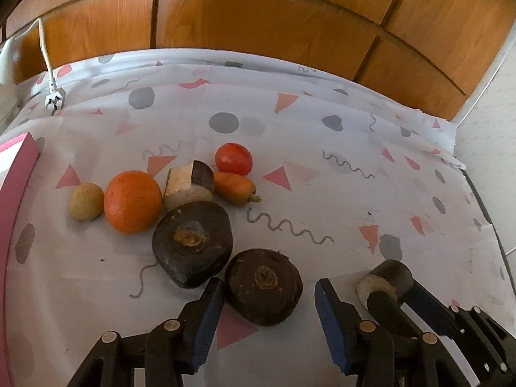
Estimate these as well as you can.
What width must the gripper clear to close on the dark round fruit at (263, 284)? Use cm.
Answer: 4.4 cm
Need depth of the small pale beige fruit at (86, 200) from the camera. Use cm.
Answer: 10.8 cm
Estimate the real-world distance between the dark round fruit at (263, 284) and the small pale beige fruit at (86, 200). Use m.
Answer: 0.126 m
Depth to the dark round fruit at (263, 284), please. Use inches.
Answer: 4.4 in
